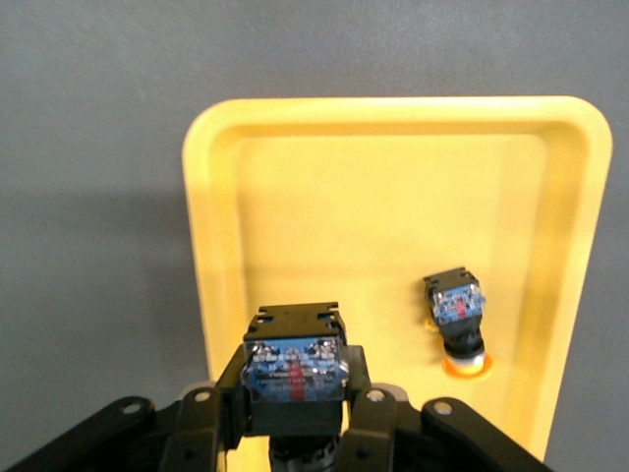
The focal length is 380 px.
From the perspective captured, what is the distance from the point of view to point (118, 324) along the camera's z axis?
301 millimetres

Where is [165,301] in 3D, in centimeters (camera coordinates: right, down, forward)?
(-11.8, 5.0, 29.5)

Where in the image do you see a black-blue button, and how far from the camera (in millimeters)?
(294, 367), 124 millimeters

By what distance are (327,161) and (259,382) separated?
16.9cm

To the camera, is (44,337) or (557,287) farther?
(44,337)

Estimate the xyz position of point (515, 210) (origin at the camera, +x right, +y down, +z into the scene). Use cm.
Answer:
(14.3, -1.9, 27.3)

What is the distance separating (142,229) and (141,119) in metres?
0.078

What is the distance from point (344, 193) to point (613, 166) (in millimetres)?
192

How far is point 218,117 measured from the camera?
0.222m

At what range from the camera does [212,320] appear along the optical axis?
0.264 meters

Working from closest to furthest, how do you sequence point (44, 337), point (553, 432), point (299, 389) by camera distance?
point (299, 389)
point (44, 337)
point (553, 432)

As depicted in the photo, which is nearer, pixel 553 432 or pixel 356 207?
pixel 356 207

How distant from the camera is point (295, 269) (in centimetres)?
28.4

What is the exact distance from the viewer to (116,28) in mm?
236

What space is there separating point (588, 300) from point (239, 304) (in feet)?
0.898

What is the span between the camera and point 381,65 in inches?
9.62

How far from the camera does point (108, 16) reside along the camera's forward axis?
234 millimetres

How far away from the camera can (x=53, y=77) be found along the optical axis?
24.5 centimetres
